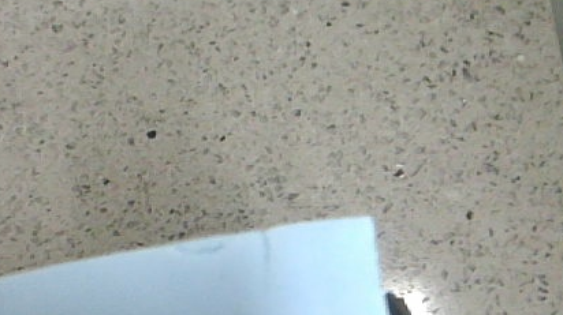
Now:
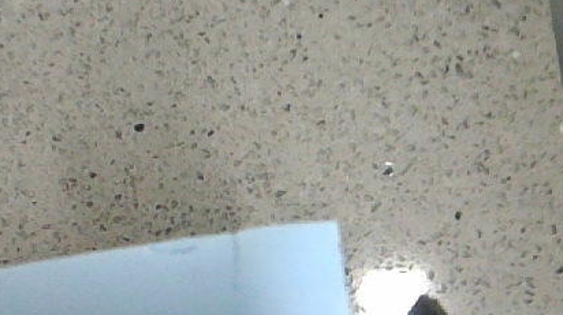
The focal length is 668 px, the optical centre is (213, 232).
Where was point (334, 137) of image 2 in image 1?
[344, 140]
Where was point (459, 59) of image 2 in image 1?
[466, 63]
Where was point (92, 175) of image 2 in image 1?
[105, 181]
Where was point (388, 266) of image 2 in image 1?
[402, 266]
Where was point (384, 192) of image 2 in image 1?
[395, 194]
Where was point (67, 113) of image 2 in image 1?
[81, 122]
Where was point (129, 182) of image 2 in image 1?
[142, 187]
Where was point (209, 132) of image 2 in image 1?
[221, 138]
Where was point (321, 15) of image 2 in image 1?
[329, 24]
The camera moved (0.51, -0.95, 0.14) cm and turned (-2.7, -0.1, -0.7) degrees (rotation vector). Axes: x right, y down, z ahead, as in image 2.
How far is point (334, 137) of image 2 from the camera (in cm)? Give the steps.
Match in image 1: (344, 140)
Lens distortion: small
With the camera's turn undone = (344, 140) rotated by (2.7, 0.1, 0.7) degrees = (348, 109)
Parallax in y = 109 - 137 = -28 px
Pixels from centre = 109 - 232 = -123 px
Depth = (focal length * move down - pixels from centre * move ahead) / parallax = (668 * (-0.95) - (-123) * 0.14) / (-28) = (-634.6 - (-17.22)) / (-28) = -617.38 / (-28) = 22.0 cm
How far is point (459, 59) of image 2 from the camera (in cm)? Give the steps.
Match in image 1: (466, 63)
Lens distortion: small
With the camera's turn undone = (466, 63) rotated by (2.7, 0.1, 0.7) degrees = (473, 32)
Parallax in y = 32 - 59 = -27 px
Pixels from centre = 32 - 232 = -200 px
Depth = (focal length * move down - pixels from centre * move ahead) / parallax = (668 * (-0.95) - (-200) * 0.14) / (-27) = (-634.6 - (-28)) / (-27) = -606.6 / (-27) = 22.5 cm
